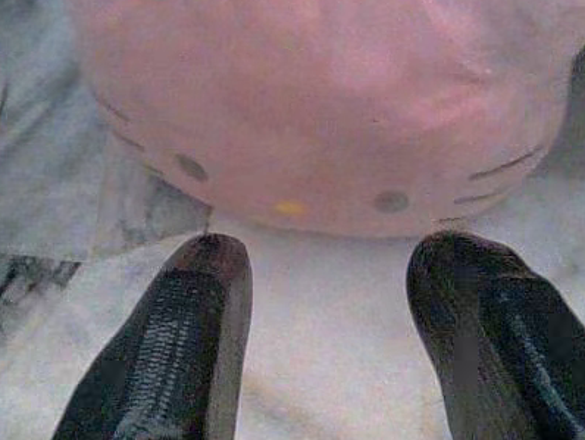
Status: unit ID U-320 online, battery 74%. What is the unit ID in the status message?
U-320
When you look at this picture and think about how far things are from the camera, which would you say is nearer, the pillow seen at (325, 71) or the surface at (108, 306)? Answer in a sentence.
The nearer to the camera, of the pillow seen at (325, 71) and the surface at (108, 306), is the pillow seen at (325, 71).
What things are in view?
A pink cat-faced object, two gripper fingers, a pale marbled surface
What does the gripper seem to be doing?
It seems to be reaching to grasp a soft pink object with a cartoon cat face.
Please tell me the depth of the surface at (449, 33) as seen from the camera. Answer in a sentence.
Relative to the camera, the surface at (449, 33) sits at a depth of 37.0 cm.
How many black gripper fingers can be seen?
There are two black gripper fingers.
